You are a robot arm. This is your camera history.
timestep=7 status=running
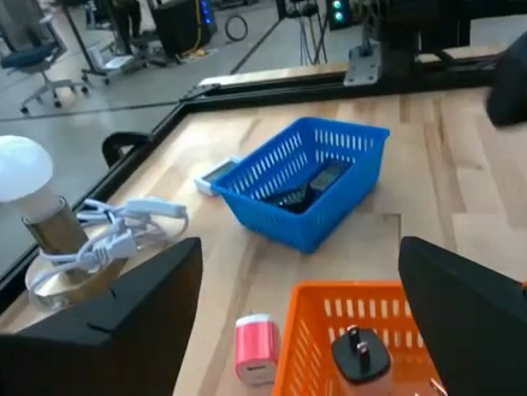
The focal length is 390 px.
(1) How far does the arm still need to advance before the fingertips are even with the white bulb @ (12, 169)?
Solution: 8.0 inches
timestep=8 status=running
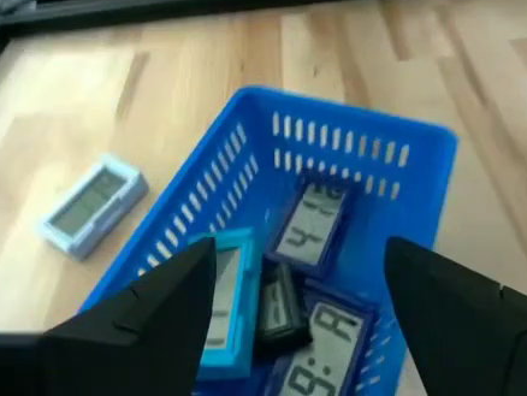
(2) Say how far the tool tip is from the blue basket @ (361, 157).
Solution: 4.2 inches
